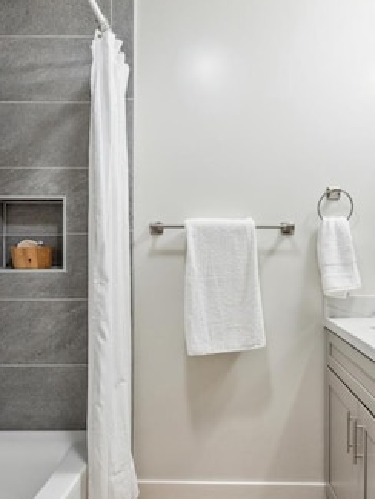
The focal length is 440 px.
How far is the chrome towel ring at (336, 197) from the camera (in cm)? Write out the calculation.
Edge pixels: (316, 204), (354, 204)
Real size ~ 17.2 cm
Apparent size = 354 - 316 = 38 px
Distance from the camera = focal length * real size / apparent size = 440 * 17.2 / 38 = 199.2 cm
